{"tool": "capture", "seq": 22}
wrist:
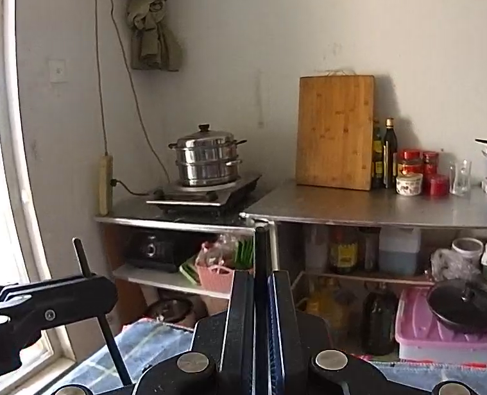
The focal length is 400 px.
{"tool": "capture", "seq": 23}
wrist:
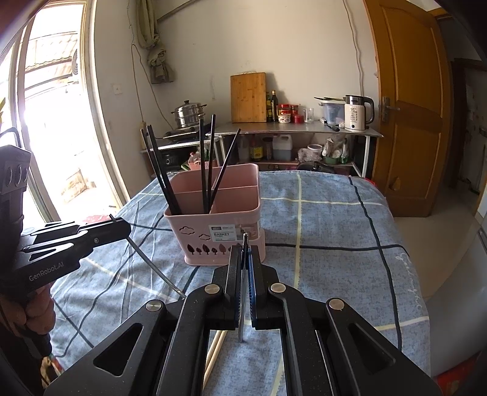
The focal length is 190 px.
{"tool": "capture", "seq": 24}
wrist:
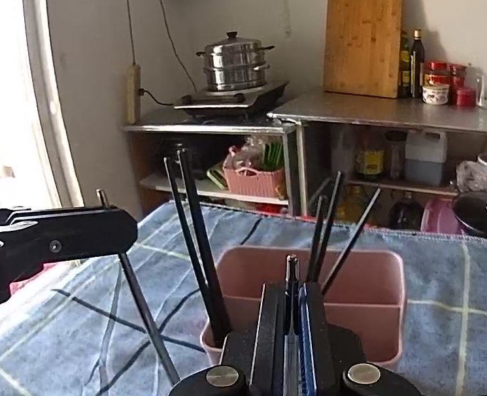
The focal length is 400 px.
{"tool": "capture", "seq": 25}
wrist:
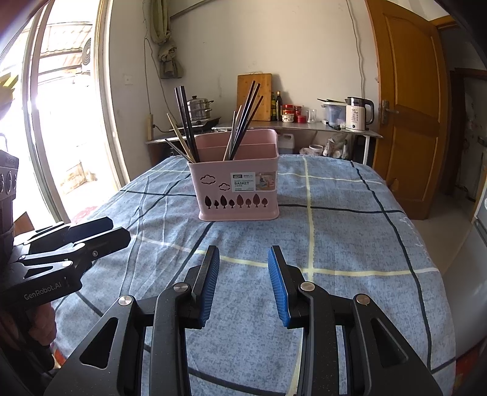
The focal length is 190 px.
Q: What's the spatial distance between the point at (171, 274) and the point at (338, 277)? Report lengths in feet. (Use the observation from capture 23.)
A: approximately 0.9 ft
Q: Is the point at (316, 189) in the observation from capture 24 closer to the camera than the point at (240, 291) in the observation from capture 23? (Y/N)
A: N
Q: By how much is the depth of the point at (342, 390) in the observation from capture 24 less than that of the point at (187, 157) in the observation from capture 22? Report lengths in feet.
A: 4.5 ft
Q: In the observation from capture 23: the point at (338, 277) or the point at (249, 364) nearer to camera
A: the point at (249, 364)
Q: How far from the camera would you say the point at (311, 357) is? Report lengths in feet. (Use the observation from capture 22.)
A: approximately 0.3 ft
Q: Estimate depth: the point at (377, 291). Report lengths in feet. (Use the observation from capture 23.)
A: approximately 0.7 ft
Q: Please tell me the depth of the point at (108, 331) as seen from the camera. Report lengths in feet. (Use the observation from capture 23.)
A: approximately 0.6 ft
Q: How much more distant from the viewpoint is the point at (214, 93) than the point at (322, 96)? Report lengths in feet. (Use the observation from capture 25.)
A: approximately 0.8 ft
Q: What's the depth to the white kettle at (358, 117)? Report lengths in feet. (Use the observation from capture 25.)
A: approximately 3.1 ft
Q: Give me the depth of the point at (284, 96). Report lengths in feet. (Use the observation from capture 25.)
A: approximately 4.6 ft
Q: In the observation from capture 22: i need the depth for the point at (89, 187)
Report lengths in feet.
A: approximately 4.9 ft
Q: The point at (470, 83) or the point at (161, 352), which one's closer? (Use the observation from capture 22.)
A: the point at (161, 352)
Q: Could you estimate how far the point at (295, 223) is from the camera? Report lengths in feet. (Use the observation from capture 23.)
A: approximately 1.2 ft
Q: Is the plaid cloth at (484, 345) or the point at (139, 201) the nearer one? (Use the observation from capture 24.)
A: the plaid cloth at (484, 345)
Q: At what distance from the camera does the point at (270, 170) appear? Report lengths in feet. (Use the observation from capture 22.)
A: approximately 5.6 ft
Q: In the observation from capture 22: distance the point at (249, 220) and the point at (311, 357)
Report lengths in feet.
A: approximately 3.9 ft
